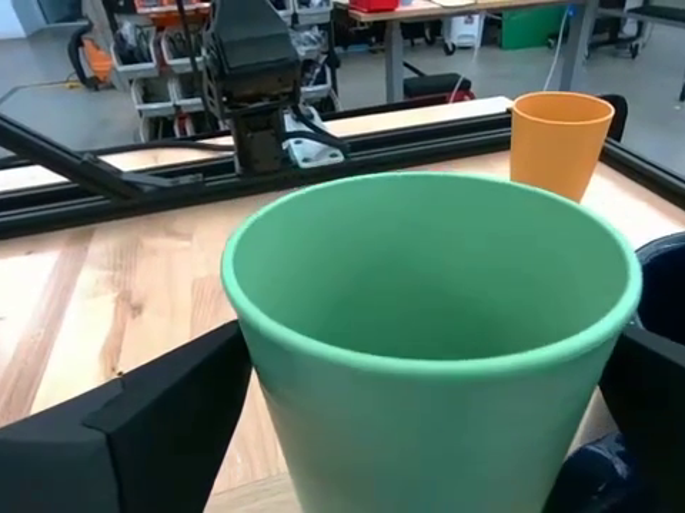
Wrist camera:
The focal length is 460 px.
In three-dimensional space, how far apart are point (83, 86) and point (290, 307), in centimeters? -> 444.0 cm
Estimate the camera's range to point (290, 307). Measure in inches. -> 5.1 in
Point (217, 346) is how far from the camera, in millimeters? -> 90 mm
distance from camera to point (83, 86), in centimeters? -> 382.0 cm
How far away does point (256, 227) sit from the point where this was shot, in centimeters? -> 11.4 cm
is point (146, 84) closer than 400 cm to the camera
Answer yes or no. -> Yes
